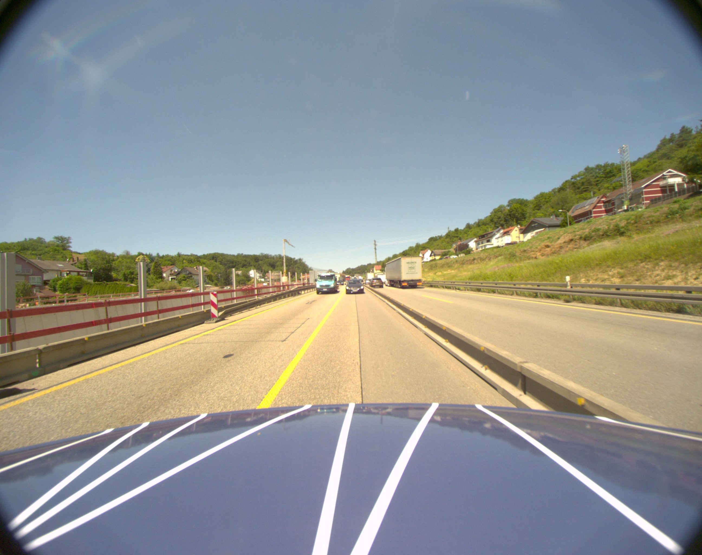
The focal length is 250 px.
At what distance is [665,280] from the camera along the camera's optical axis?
37.5 ft

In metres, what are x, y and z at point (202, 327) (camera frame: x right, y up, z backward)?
(-5.70, -1.79, -9.39)

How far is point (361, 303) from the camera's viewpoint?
16113 mm

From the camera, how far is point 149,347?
6702 mm

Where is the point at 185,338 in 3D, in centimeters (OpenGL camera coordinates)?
(-520, -179, -767)

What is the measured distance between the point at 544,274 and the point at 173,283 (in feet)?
297

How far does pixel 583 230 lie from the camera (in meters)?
38.6

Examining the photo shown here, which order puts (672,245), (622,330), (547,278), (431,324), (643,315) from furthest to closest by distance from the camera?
(547,278)
(672,245)
(643,315)
(622,330)
(431,324)

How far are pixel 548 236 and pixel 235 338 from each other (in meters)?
53.5

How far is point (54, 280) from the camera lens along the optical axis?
224 feet

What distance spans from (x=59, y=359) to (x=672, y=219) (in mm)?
49436

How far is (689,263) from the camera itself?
1131cm

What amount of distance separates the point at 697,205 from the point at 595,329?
39.8m

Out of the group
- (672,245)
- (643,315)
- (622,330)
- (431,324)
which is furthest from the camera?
(672,245)

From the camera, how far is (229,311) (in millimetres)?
11970

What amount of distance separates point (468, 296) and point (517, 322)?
385 inches

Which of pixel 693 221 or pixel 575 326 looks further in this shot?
pixel 693 221

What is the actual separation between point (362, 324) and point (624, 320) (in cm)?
840

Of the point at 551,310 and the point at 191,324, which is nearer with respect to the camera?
the point at 191,324

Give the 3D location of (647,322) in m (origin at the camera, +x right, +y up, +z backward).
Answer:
(8.75, -1.26, -7.29)

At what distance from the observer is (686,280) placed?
10.8 meters

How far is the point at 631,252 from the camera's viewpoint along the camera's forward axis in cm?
1432

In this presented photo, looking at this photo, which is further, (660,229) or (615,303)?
(660,229)
